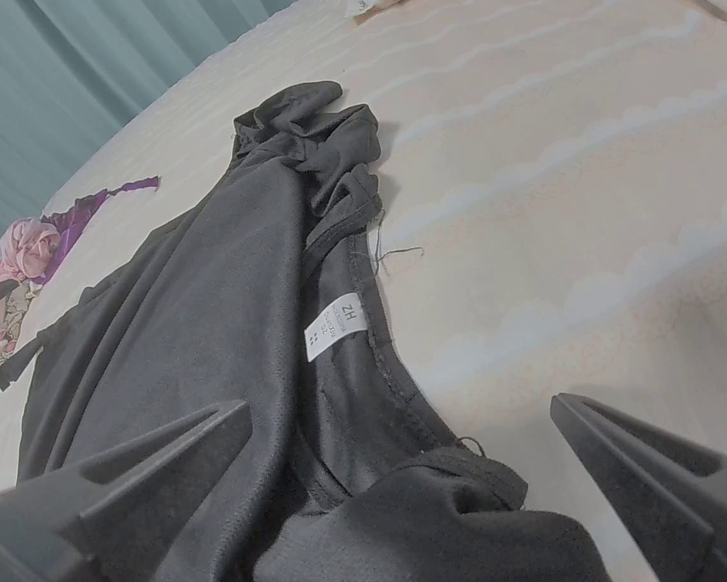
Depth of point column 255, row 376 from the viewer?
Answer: 15.3 centimeters
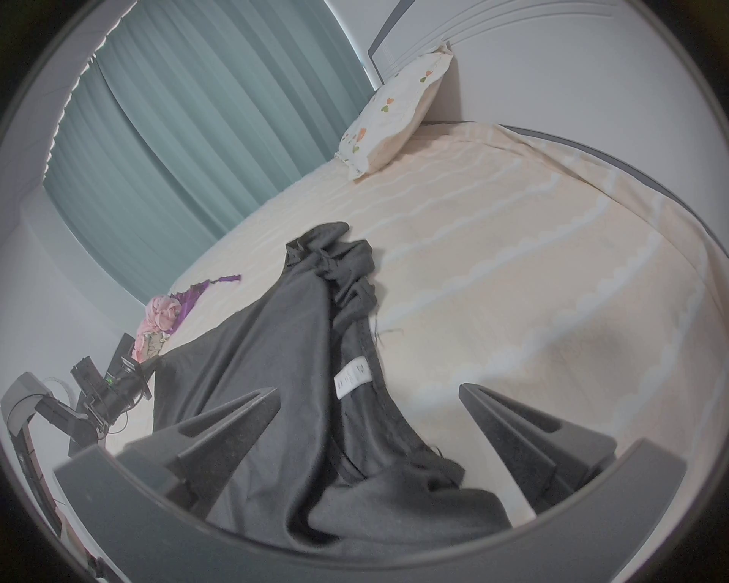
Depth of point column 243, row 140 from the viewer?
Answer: 100.1 centimeters
